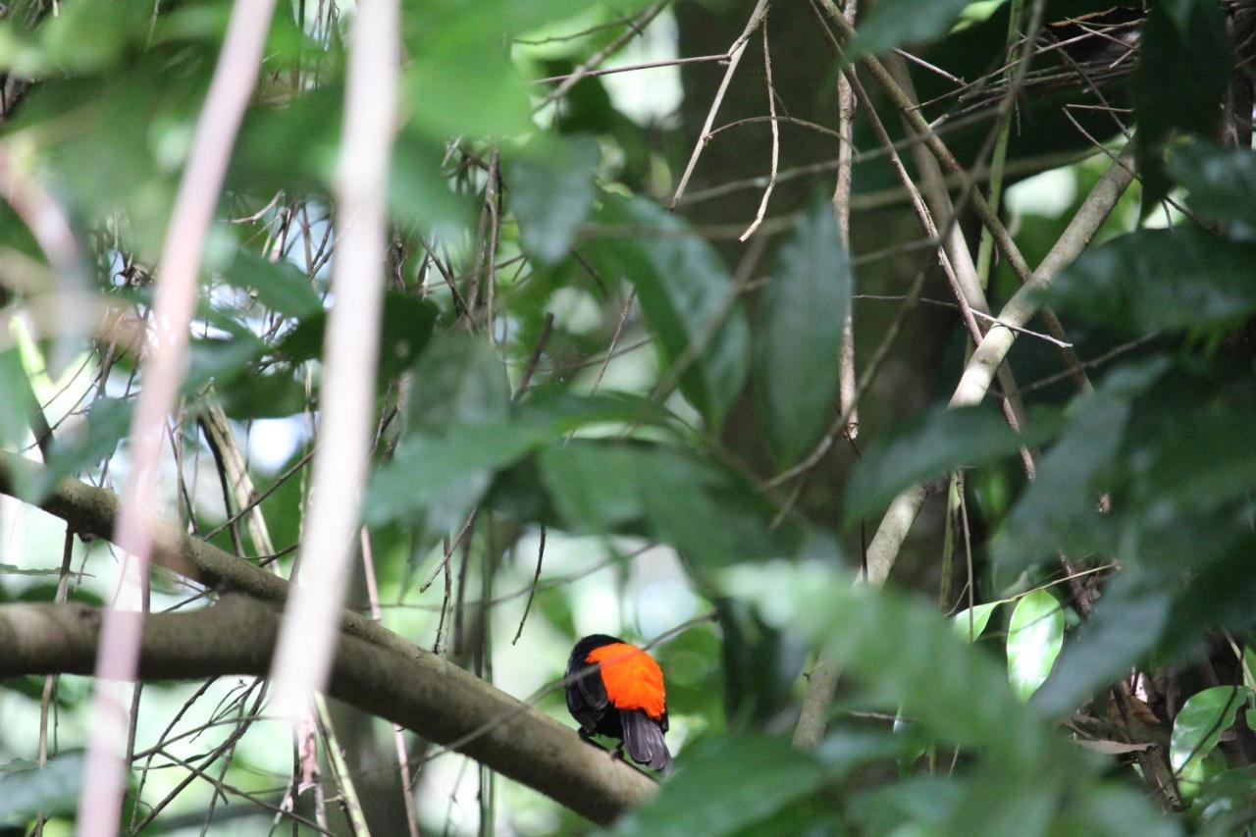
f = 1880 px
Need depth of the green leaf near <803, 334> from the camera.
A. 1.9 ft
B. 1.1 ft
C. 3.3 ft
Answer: C
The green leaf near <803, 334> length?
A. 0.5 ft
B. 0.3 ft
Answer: A
